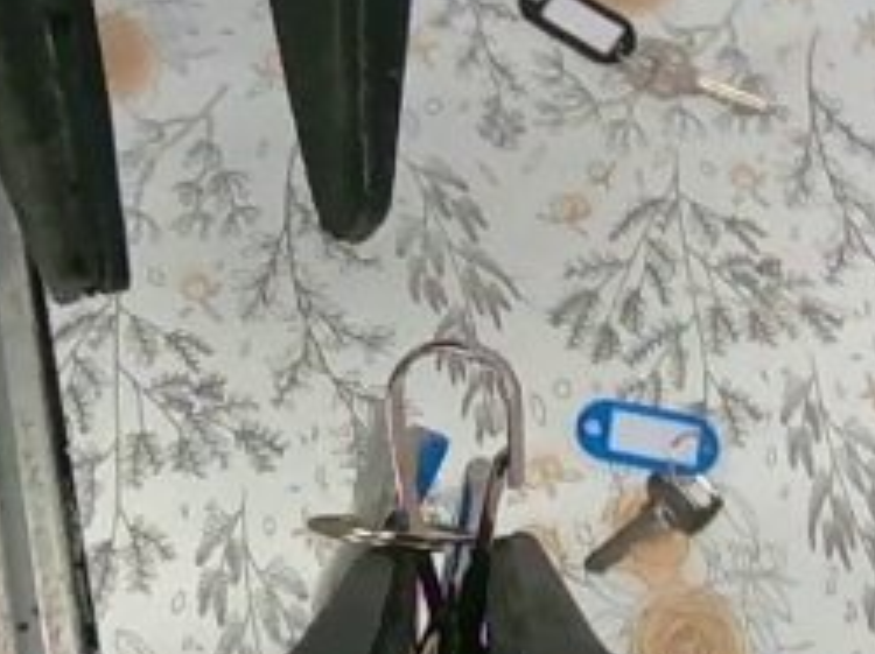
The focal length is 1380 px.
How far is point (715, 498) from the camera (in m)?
0.457
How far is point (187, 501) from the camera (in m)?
0.437
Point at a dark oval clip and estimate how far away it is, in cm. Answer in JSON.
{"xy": [565, 12], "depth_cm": 51.7}
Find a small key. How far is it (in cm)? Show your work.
Pixel: (680, 501)
Opposite edges: (605, 573), (702, 476)
Size in the image = √((702 - 605)² + (573 - 476)²) = 137 px
True size ≈ 4.7 cm
Depth = focal length × true size / size in the image = 1380 × 4.7 / 137 = 47.3 cm
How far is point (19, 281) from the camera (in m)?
0.457
